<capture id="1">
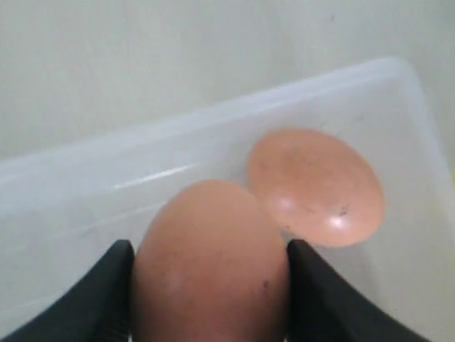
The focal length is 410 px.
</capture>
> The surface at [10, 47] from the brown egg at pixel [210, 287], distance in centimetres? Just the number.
17.7
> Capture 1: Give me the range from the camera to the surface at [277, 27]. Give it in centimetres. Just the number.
22.0
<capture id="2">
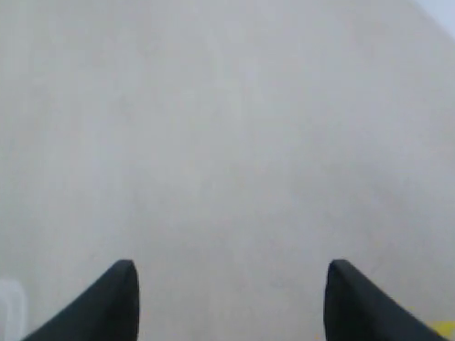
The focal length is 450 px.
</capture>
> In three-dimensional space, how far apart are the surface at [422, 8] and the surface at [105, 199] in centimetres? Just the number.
39.0
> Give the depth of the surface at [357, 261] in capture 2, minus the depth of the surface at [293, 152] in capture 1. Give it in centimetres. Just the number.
9.2
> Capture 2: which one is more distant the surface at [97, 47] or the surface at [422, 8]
surface at [422, 8]
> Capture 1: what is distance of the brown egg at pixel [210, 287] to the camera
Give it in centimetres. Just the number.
9.0
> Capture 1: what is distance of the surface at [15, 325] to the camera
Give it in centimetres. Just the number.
18.3
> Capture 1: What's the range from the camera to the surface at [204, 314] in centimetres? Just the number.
8.9
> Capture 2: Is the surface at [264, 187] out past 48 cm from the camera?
No.
